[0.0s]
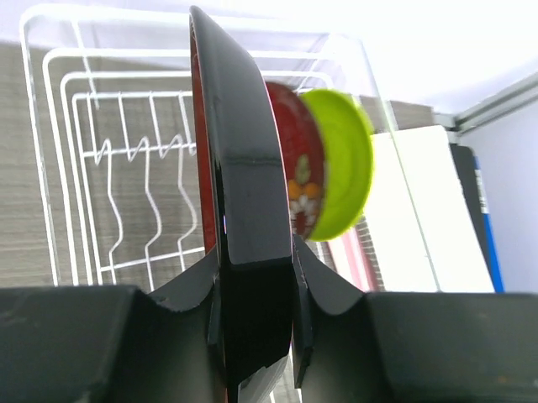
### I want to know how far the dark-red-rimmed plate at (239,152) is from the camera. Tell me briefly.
Maybe 9.3 centimetres.

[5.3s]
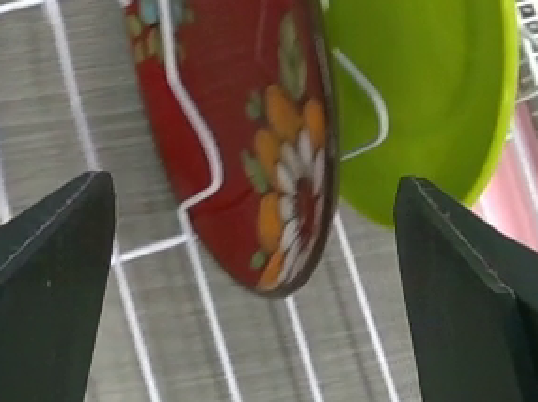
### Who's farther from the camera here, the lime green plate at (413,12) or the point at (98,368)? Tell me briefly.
The point at (98,368) is deeper.

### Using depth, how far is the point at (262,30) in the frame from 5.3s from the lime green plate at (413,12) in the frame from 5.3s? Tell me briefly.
Roughly 5.2 centimetres in a straight line.

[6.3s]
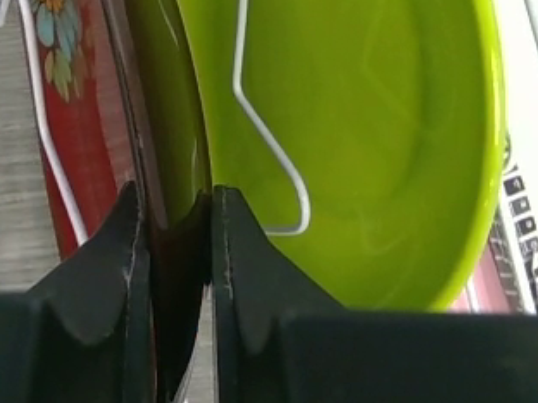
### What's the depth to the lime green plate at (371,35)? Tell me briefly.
That's 16.1 centimetres.

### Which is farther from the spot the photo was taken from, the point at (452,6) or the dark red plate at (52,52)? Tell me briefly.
The dark red plate at (52,52) is farther.

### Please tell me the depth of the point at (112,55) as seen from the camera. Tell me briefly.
About 10.6 centimetres from the camera.

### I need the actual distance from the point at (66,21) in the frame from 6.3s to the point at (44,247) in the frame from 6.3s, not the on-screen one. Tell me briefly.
approx 11.7 centimetres

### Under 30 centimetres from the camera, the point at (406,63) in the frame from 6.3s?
Yes.

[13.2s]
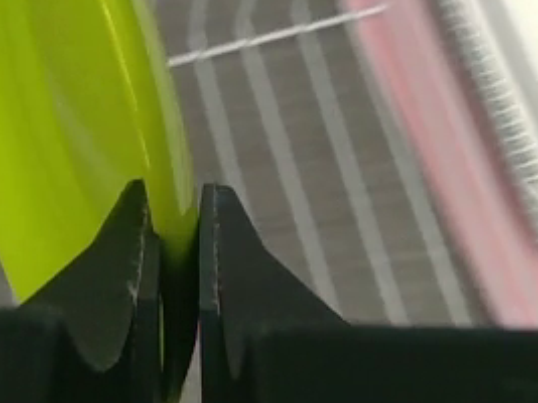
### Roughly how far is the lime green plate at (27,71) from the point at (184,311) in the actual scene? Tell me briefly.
Best guess: 10.8 centimetres.

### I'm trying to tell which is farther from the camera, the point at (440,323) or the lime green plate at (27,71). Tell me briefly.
I'd go with the point at (440,323).

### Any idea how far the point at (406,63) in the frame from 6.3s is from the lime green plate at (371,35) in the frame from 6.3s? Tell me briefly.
Estimated: 1.2 centimetres.

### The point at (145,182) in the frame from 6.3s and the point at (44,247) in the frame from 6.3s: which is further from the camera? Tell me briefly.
I'd go with the point at (44,247) in the frame from 6.3s.

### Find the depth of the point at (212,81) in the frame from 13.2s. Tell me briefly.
It's roughly 45.2 centimetres from the lens.

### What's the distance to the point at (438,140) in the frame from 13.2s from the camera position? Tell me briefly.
It's roughly 44.1 centimetres from the lens.

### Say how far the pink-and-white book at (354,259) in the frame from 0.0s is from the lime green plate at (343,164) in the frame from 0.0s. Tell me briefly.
Roughly 14.7 centimetres in a straight line.

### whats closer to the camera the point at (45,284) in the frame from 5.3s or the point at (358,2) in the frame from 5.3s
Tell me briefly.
It looks like the point at (45,284) in the frame from 5.3s is nearer.

